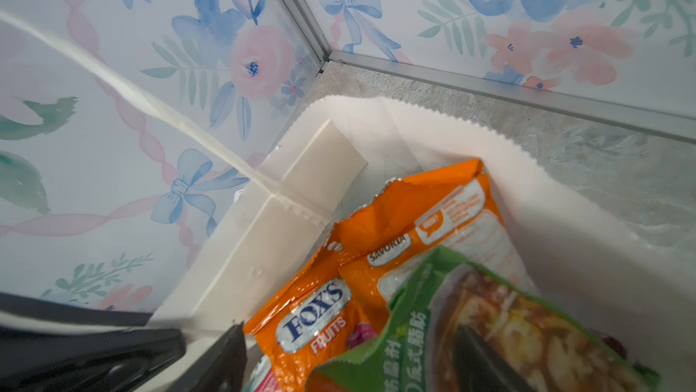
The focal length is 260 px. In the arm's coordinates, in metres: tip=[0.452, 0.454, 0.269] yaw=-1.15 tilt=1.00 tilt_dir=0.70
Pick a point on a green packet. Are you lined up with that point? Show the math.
Green packet: pixel (392, 380)
Spot straight below the gripper: (353, 339)
Error right in the picture ≈ 0.013 m
Error up in the picture ≈ -0.012 m
Picture right, in the arm's axes = (cos(yaw), sin(yaw)) = (cos(-1.15), sin(-1.15)) = (0.408, -0.913)
Picture up, in the arm's axes = (-sin(yaw), cos(yaw)) = (0.913, 0.408)
Move = error right × picture right + error up × picture up = 0.013 × (0.408, -0.913) + (-0.012) × (0.913, 0.408) = (-0.006, -0.017) m
Target = tip + move = (0.452, 0.454) + (-0.006, -0.017) = (0.446, 0.437) m
Length of the move = √((-0.006)² + (-0.017)²) = 0.018 m
Lined up (within 0.02 m)? 0.018 < 0.02, so yes
